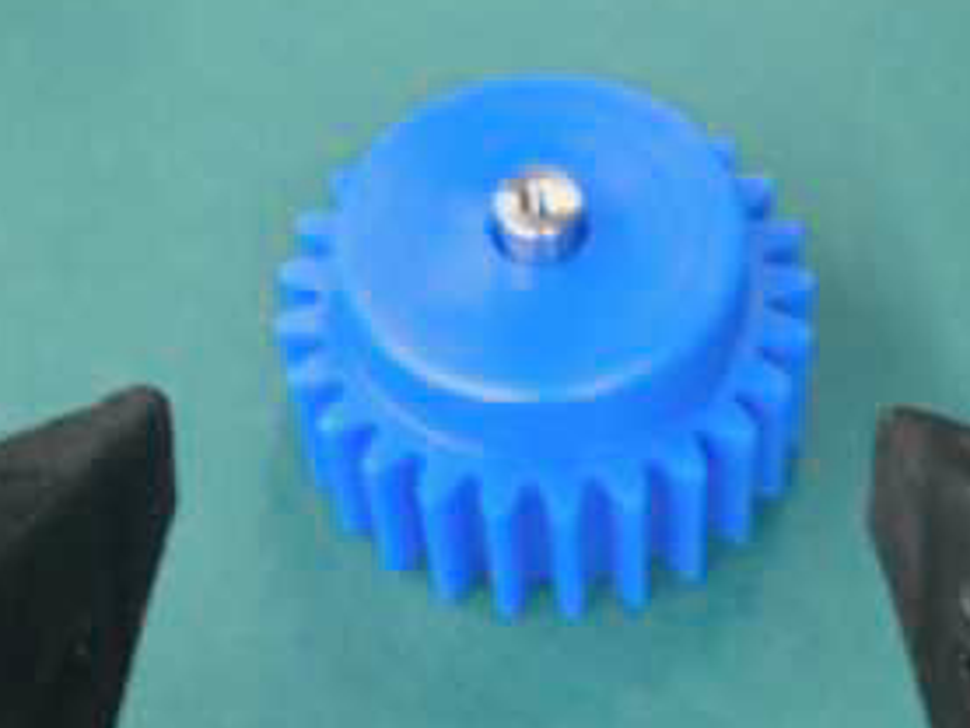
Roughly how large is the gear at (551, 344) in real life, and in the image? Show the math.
Actual span ≈ 7.7 cm
Edges: (281, 344), (810, 344)
Apparent span = 810 - 281 = 529 px
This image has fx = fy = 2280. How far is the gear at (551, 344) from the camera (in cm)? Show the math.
Distance from the camera = focal length × actual span / apparent span = 2280 × 7.7 / 529 = 33.2 cm
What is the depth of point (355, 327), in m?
0.319
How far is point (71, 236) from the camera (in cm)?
38.1
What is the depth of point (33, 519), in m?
0.126
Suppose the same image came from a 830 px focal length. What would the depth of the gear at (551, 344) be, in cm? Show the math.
Distance from the camera = focal length × actual span / apparent span = 830 × 7.7 / 529 = 12.1 cm
